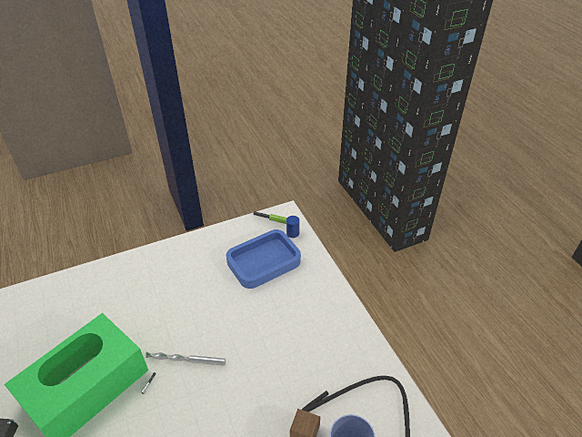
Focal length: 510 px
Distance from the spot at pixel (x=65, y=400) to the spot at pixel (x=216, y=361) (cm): 18.3
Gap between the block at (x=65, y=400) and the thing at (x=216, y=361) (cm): 0.9
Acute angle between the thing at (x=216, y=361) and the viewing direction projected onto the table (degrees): 84
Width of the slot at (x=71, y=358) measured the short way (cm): 4.1
